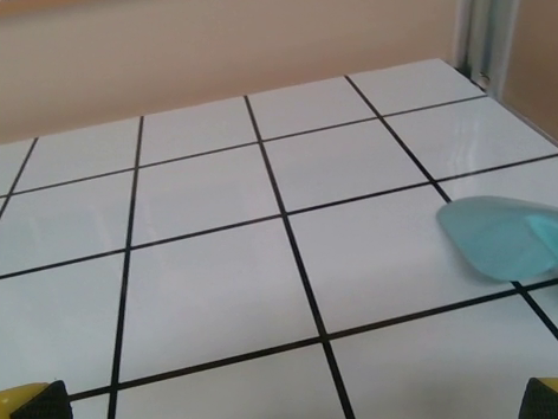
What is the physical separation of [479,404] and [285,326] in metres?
0.093

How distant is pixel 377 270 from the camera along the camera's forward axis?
0.820 feet

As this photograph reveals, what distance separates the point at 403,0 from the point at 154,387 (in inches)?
16.20

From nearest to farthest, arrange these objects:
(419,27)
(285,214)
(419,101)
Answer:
(285,214), (419,101), (419,27)

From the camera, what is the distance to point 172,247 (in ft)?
0.945

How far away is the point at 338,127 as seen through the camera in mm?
384

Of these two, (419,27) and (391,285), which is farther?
(419,27)

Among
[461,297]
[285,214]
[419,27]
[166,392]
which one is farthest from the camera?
[419,27]

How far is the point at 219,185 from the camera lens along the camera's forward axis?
338mm

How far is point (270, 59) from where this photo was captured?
46.1cm

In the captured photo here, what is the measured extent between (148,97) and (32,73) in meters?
0.104

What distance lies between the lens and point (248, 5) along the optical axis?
17.10 inches

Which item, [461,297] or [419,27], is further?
[419,27]

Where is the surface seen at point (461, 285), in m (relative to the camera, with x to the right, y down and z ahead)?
(0.093, 0.039, 0.234)

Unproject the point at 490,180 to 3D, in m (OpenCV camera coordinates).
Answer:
(0.137, -0.019, 0.301)

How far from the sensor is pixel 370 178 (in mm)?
321

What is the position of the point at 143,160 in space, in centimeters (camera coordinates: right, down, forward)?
(-10.9, -3.9, 38.2)

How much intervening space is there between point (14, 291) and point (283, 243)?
0.161 m

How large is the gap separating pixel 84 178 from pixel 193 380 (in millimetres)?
223

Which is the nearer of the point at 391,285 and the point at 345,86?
the point at 391,285

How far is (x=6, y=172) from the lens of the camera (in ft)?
1.305

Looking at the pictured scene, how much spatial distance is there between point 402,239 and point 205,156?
17.7 centimetres

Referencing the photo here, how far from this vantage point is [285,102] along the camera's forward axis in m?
0.434
